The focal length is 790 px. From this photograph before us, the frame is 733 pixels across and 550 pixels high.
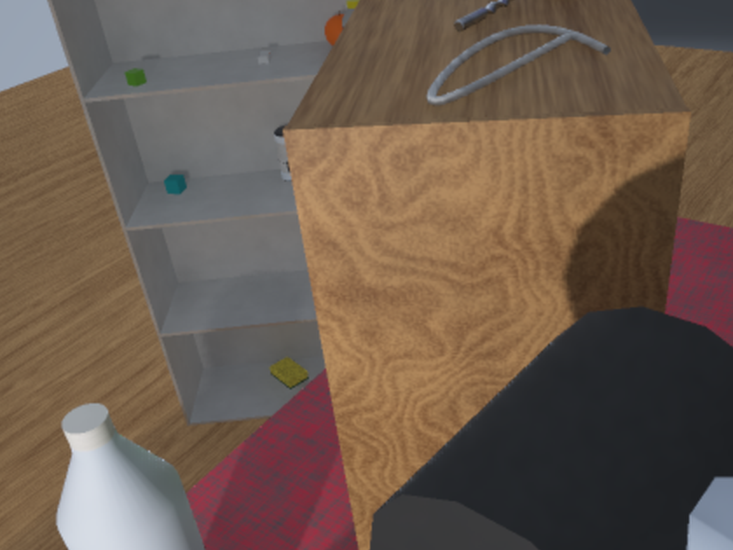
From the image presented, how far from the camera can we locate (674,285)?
1.117 meters

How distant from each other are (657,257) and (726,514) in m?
0.188

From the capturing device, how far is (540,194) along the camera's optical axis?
38.2 centimetres

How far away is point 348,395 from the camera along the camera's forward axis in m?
0.469

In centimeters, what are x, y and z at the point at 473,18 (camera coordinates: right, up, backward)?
(6.7, 16.0, -49.8)

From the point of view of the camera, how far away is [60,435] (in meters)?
2.164

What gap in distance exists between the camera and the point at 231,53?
72.30 inches

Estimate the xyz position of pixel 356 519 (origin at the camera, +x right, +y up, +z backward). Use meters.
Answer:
(-0.007, -0.167, -0.528)

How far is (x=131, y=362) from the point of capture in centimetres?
241.8

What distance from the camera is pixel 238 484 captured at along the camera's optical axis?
88.3 cm

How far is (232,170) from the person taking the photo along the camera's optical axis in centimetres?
200.8

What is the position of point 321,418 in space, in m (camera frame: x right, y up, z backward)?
(-0.055, -0.176, -0.962)

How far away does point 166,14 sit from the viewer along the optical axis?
1.812m
